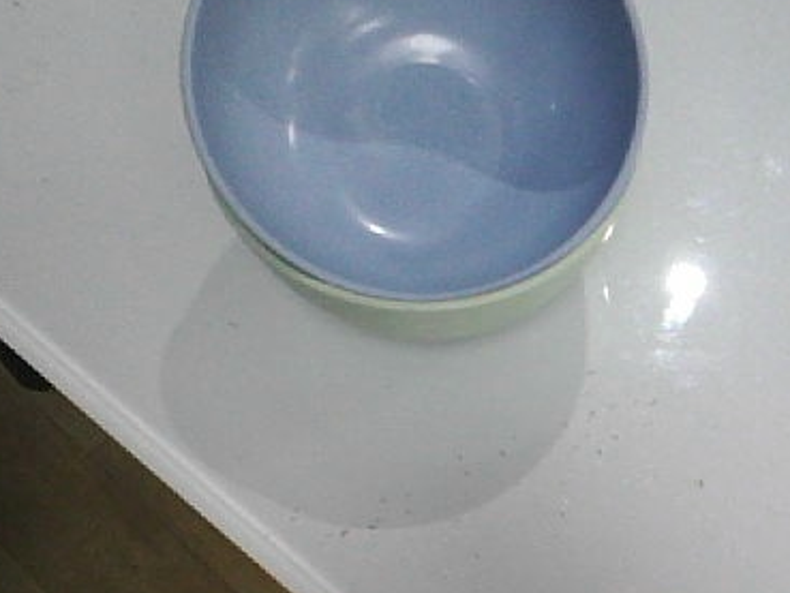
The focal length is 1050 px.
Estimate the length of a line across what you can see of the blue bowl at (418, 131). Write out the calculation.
Real span ≈ 12.8 cm
Edges: (193, 134), (639, 134)
Apparent span = 639 - 193 = 446 px
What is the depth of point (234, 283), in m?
0.37
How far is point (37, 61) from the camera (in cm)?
39.9
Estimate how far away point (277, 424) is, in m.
0.35
